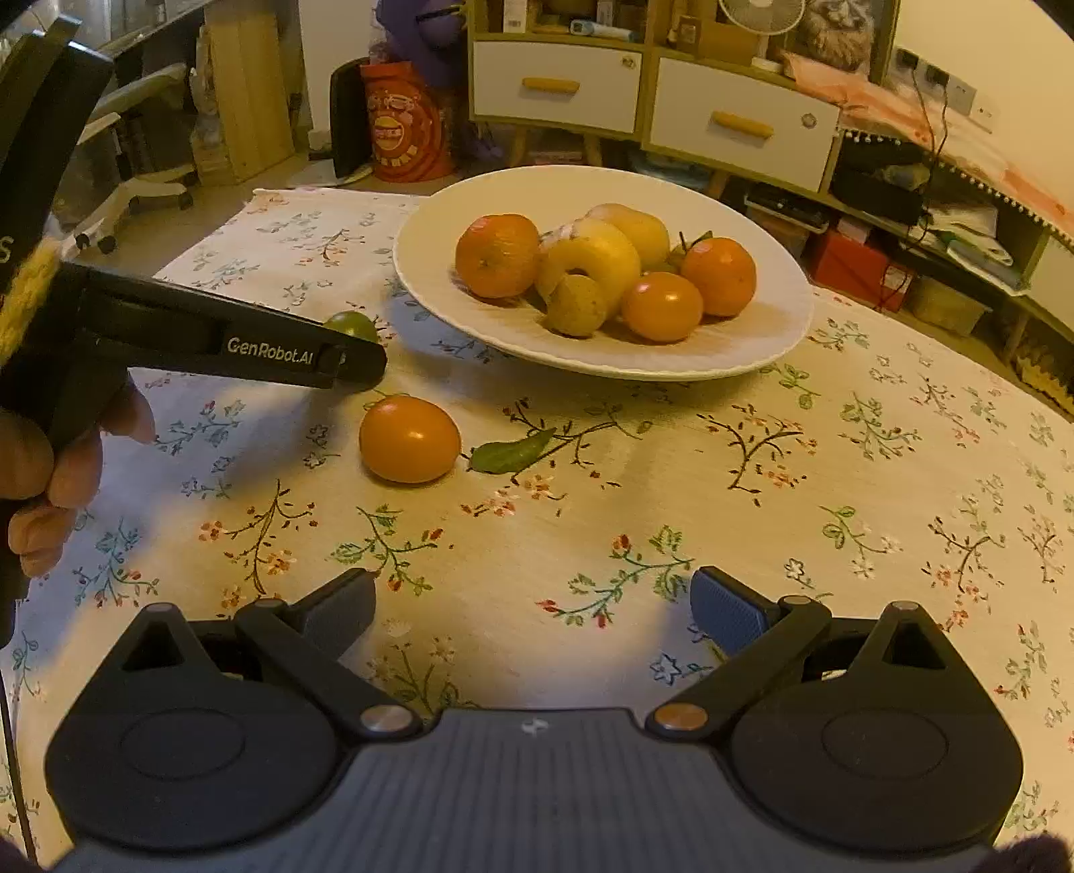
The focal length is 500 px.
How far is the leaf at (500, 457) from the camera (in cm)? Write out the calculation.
Physical size: about 3.1 cm
Endpoints: (469, 465), (545, 447)
Size in the image = sqrt((545 - 469)^2 + (465 - 447)^2) = 78 px
Distance from the camera = focal length * physical size / size in the image = 500 * 3.1 / 78 = 19.9 cm
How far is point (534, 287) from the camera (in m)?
0.246
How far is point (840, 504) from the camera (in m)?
0.179
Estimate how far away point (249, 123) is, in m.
1.199
